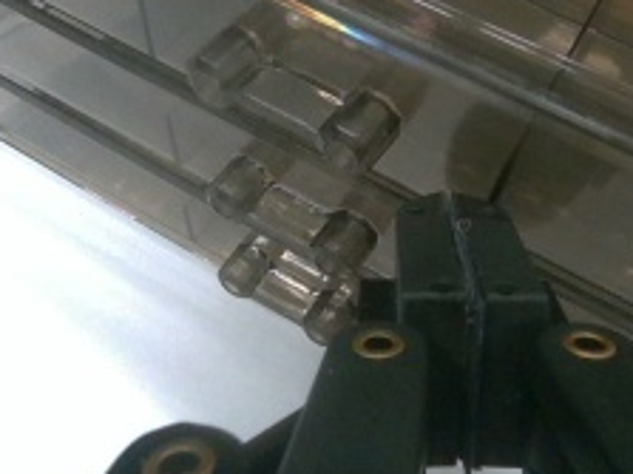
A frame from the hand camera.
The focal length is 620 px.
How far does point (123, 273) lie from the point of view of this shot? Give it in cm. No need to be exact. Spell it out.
eighteen centimetres
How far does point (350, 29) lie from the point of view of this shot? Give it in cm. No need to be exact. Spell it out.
nine centimetres
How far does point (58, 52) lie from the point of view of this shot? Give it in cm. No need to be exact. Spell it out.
fifteen centimetres
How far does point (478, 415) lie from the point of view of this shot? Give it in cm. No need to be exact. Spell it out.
eight centimetres
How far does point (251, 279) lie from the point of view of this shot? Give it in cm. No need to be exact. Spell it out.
sixteen centimetres
